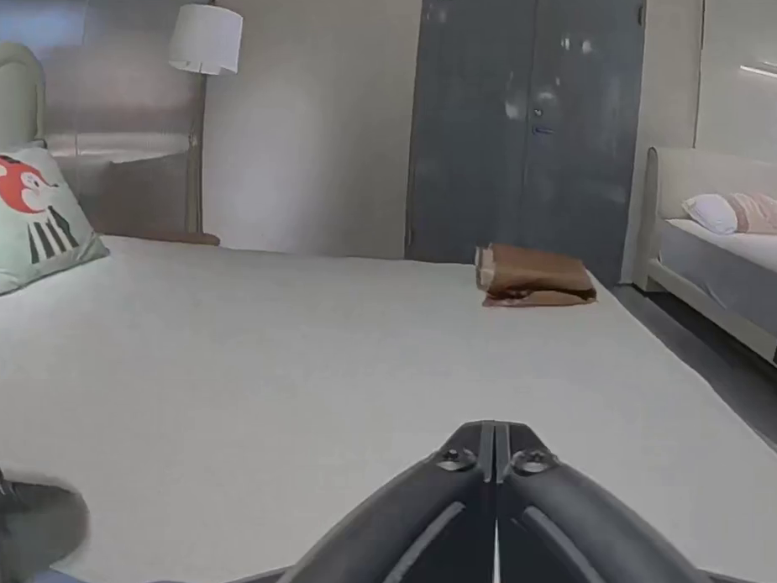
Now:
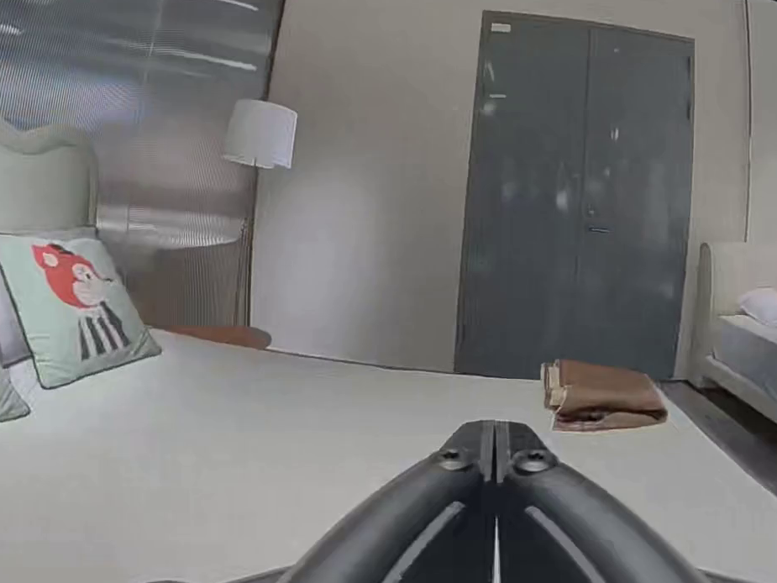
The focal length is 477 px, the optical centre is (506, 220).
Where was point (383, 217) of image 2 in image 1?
[330, 121]
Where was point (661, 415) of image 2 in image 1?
[590, 296]
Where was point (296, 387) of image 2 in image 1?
[235, 276]
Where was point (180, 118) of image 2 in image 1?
[125, 30]
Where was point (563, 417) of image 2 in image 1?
[492, 295]
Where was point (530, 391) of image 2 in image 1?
[463, 275]
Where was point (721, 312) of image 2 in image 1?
[667, 216]
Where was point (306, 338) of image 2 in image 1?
[255, 240]
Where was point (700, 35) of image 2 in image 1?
out of view
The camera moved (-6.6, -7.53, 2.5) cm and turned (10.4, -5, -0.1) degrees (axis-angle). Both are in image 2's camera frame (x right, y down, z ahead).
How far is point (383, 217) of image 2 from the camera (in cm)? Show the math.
Same point in image 1: (330, 121)
Lens distortion: too large to triangulate
Depth ≈ 289.1 cm
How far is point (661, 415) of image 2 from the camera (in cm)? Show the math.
Same point in image 1: (590, 296)
Lens distortion: too large to triangulate
Depth ≈ 103.6 cm
